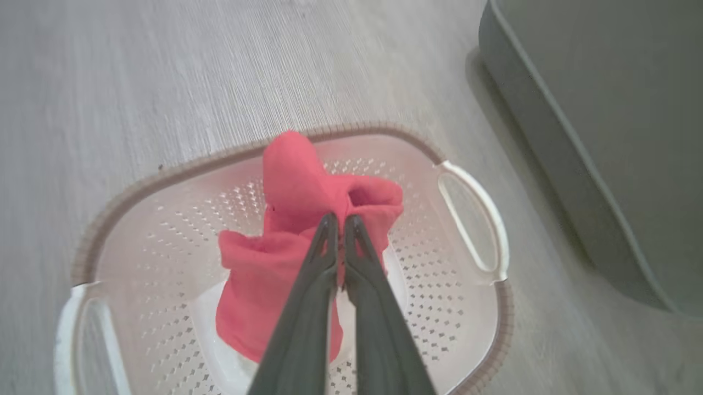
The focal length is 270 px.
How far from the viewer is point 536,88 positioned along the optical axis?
1.289 feet

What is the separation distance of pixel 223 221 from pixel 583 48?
48.6 centimetres

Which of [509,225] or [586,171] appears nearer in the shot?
[586,171]

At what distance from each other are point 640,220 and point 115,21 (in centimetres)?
79.9

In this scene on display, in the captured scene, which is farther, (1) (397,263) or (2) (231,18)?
(2) (231,18)

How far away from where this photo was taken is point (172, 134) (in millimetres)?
367

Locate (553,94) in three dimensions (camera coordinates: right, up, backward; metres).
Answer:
(0.294, 0.136, -0.375)

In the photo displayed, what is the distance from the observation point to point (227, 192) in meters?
0.245

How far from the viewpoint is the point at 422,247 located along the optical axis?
0.298 meters

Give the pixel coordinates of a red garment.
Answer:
[296, 180]

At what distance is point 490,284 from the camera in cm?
23.3

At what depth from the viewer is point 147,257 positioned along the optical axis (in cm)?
22.5

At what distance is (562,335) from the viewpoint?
430 mm

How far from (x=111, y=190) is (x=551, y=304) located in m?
0.681

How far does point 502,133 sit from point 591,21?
0.257 m

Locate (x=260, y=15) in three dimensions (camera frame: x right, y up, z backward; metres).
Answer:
(-0.161, 0.316, -0.481)

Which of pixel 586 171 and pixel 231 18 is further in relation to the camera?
pixel 231 18

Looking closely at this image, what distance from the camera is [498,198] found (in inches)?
19.12
